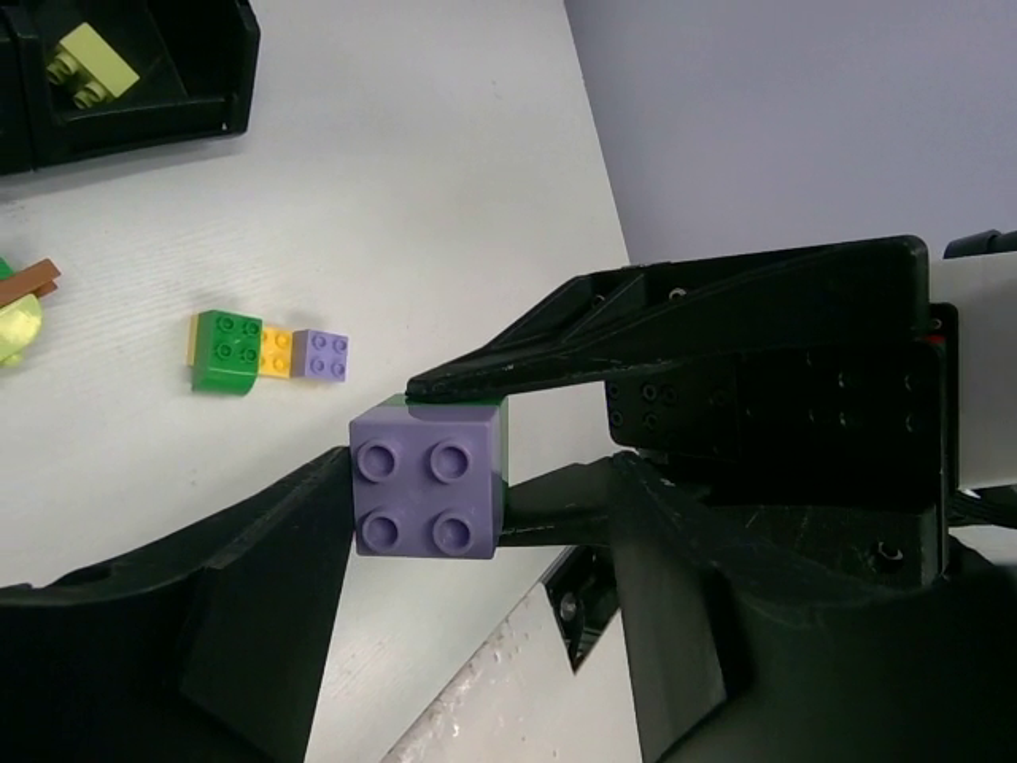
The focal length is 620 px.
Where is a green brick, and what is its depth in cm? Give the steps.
Location: (228, 337)
Edges: (223, 391), (230, 314)
Apparent span = √((230 − 223)² + (391 − 314)²) = 77 px
Real span ≈ 4.6 cm
Depth = focal length × real span / apparent span = 620 × 4.6 / 77 = 37.0 cm
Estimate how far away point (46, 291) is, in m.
0.30
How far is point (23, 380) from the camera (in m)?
0.31
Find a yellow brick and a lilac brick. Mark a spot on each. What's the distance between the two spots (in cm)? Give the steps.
Yellow brick: at (277, 340), depth ≈ 40.5 cm
Lilac brick: at (320, 350), depth ≈ 41.1 cm
Gap across the image ≈ 2.7 cm
Depth gap = 41.1 − 40.5 = 0.6 cm
Distance = √(gap across the image² + depth gap²) = √(2.7² + 0.6²) = 2.8 cm
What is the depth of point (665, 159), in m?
0.77
